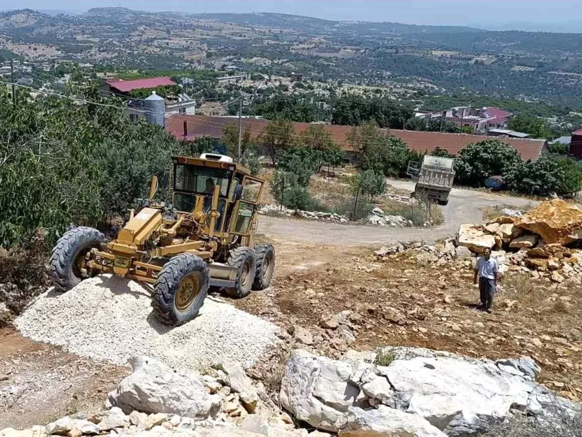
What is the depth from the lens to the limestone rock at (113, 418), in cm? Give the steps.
Edge pixels: (97, 423), (130, 423)
Real span across the view ≈ 30.0 cm
Span in the image = 130 - 97 = 33 px
Focal length ≈ 590 px
Distance from the camera = focal length · real span / span in the image = 590 · 30.0 / 33 = 536.4 cm
